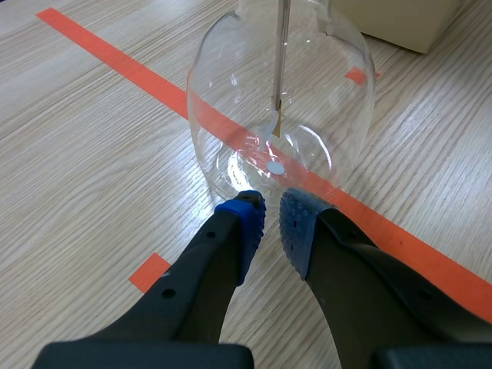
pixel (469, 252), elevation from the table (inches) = 0
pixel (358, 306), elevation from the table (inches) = 3
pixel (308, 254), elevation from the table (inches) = 2
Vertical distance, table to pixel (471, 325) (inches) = 4
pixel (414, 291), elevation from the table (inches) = 4
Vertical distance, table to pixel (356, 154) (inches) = 0
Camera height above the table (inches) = 6
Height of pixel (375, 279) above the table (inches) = 3
